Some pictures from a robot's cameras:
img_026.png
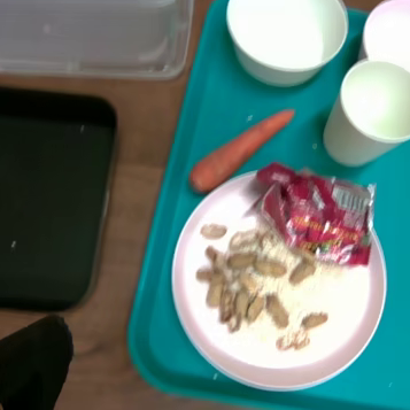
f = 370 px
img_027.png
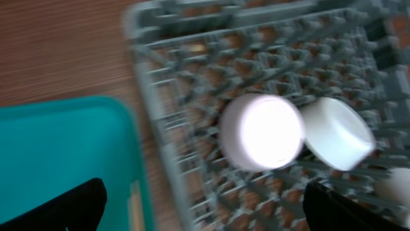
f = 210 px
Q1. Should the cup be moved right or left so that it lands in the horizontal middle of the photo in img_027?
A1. left

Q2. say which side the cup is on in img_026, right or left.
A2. right

